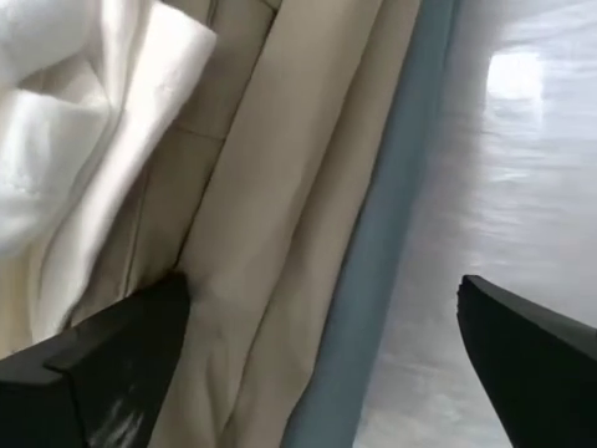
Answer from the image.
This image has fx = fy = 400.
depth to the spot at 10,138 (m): 0.08
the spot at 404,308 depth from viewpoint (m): 0.17
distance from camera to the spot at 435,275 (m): 0.16
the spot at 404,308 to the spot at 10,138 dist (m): 0.15
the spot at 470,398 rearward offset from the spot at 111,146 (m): 0.07
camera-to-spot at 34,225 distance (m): 0.08
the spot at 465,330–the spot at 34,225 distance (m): 0.10
